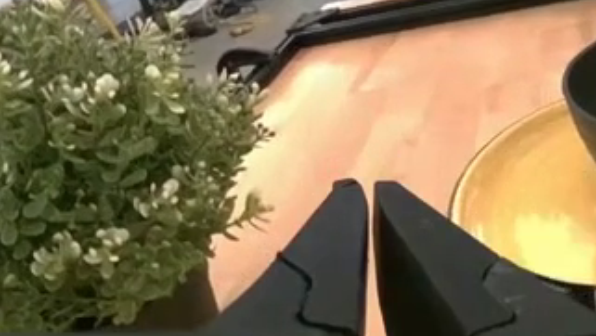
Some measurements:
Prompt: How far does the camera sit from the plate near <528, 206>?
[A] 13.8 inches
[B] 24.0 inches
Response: [A] 13.8 inches

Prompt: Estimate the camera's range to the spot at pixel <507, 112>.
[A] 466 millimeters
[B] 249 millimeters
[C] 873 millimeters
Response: [A] 466 millimeters

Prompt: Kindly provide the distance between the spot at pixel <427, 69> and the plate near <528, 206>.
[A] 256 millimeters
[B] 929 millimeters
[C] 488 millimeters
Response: [A] 256 millimeters

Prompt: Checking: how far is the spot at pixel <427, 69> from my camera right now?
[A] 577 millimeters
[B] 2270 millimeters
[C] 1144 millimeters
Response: [A] 577 millimeters

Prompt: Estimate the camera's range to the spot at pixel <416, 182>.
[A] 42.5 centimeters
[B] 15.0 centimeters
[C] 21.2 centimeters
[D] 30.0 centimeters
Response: [A] 42.5 centimeters

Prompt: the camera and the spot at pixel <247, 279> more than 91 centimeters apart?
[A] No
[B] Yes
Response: [A] No

